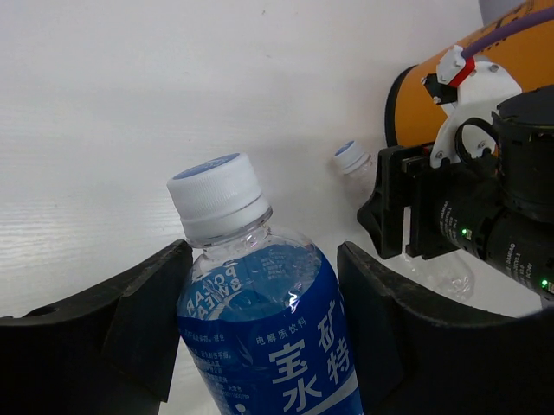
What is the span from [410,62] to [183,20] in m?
0.315

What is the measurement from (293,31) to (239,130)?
0.142 m

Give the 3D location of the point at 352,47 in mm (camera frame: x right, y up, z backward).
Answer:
(90, 204, -415)

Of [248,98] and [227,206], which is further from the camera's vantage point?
[248,98]

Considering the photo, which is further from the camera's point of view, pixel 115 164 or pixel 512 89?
pixel 115 164

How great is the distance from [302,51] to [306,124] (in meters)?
0.086

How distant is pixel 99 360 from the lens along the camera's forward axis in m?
0.073

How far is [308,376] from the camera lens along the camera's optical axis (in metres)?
0.102

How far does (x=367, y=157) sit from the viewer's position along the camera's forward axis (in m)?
0.348

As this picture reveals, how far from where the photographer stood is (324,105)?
0.377 m

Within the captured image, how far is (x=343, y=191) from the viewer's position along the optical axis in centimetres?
37.2

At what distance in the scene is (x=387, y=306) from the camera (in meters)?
0.085

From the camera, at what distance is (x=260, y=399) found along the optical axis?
4.00 inches

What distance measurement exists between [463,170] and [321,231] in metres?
0.146

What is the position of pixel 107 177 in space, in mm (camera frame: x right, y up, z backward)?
(-132, 27, -258)

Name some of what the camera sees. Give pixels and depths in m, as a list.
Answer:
- blue-labelled bottle (268, 346): 0.097 m

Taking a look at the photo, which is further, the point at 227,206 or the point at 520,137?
the point at 520,137

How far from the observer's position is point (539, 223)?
7.35 inches
